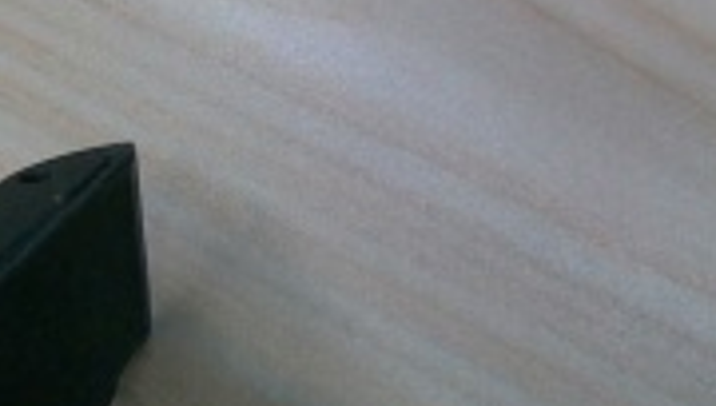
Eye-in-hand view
Looking at this photo, what's the depth of the point at column 105, row 348?
0.081 metres.
Can you tell how far the point at column 467, row 109 is from the camera?
0.110 metres.
The point at column 153, row 340: more than 0.044 metres from the lens or not?
Yes.
